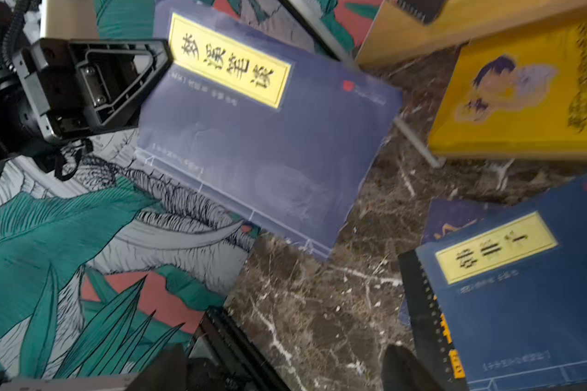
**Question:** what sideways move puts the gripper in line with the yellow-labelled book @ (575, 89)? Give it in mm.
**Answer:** 297 millimetres to the right

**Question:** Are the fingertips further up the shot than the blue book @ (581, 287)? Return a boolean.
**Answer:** False

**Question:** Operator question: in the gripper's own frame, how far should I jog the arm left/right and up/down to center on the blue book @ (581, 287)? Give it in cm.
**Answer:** 23.3 centimetres to the right, 8.6 centimetres down

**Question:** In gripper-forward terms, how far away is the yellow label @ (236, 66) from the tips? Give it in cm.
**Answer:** ~16.3 centimetres

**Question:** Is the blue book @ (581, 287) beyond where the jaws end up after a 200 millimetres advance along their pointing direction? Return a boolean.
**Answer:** False

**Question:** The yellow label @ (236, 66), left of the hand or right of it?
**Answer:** Left

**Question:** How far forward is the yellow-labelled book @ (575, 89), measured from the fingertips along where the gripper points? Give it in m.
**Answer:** ~0.261 metres

